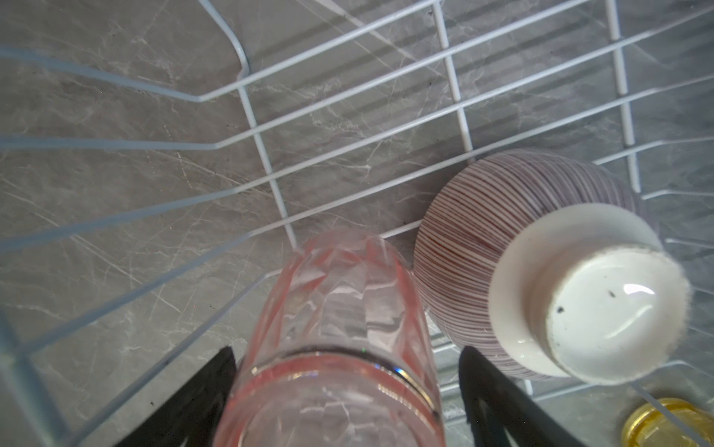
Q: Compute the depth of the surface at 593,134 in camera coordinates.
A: 15.5 cm
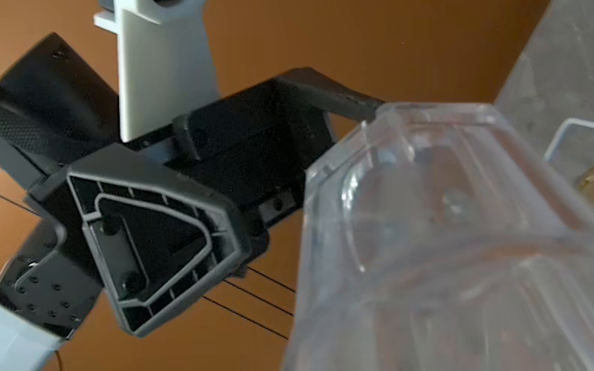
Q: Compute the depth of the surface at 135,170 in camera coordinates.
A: 17.6 cm
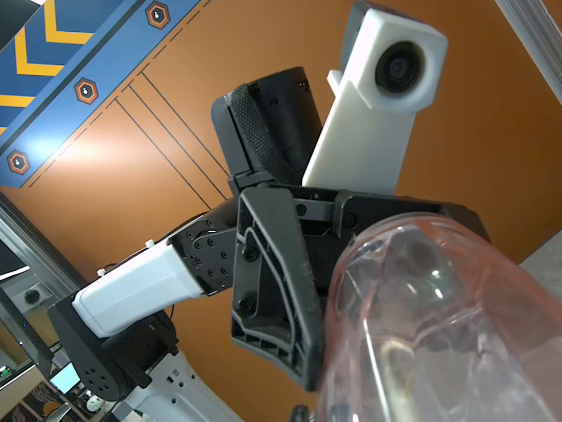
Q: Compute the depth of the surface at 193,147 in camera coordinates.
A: 73.5 cm
